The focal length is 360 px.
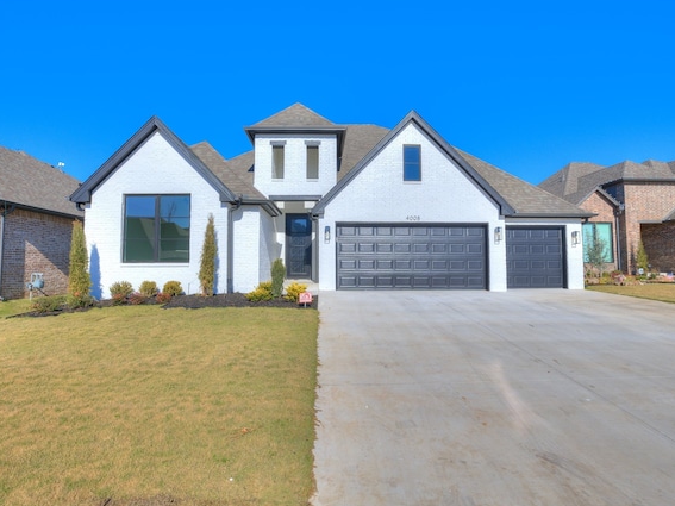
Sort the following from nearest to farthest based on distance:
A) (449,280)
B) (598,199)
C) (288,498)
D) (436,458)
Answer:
1. (288,498)
2. (436,458)
3. (449,280)
4. (598,199)

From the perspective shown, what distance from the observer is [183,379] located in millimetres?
4884

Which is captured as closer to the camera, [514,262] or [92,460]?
[92,460]

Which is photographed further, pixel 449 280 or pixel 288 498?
pixel 449 280

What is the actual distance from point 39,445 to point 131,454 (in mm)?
922

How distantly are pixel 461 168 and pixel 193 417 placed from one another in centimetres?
1334

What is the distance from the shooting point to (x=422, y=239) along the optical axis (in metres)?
14.2

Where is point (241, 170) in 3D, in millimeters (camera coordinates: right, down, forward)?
(-5240, -4461, 19523)

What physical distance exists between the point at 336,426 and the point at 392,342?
3358 millimetres

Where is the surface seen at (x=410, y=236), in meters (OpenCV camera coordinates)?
(2.81, -0.66, 14.22)

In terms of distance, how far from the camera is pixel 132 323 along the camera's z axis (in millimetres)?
8486

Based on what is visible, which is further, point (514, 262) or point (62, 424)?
point (514, 262)

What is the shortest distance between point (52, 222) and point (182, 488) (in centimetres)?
1633

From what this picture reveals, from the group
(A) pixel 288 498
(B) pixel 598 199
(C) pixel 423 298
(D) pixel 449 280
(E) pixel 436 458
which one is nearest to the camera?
(A) pixel 288 498

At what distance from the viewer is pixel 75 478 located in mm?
2771

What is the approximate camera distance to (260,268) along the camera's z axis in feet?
44.3

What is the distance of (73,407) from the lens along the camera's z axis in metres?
4.00

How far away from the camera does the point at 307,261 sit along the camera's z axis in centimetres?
1819

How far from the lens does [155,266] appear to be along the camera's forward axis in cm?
1243

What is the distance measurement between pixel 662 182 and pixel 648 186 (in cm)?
99

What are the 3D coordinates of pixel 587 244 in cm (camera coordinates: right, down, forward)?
(1419, -49, 2105)

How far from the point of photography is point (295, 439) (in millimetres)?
3393

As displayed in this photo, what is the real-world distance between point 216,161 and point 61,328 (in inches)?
337
